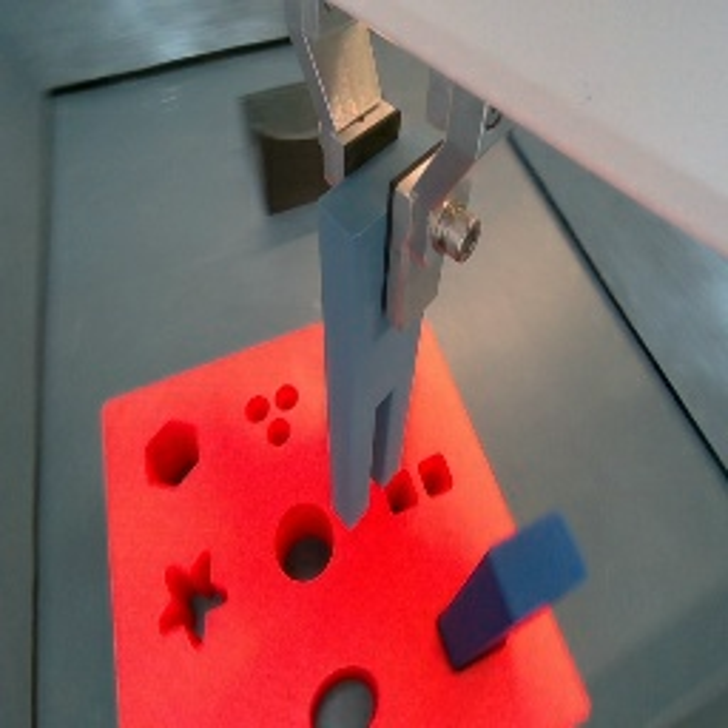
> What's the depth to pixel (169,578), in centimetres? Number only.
25.2
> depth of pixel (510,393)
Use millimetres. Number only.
366
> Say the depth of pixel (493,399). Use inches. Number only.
14.3
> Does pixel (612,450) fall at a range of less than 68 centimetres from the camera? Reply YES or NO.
YES
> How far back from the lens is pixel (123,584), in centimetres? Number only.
24.7
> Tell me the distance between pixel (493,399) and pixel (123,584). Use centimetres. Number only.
27.8
